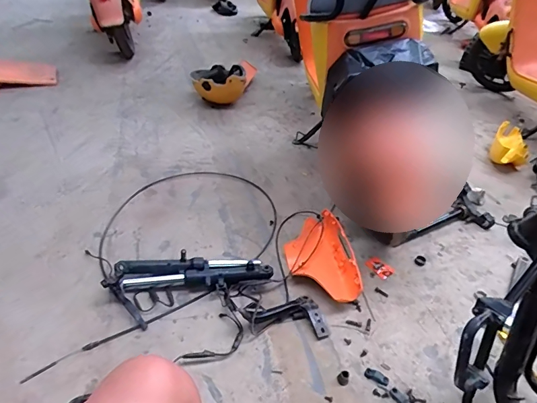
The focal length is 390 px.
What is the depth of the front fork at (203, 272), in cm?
94.5
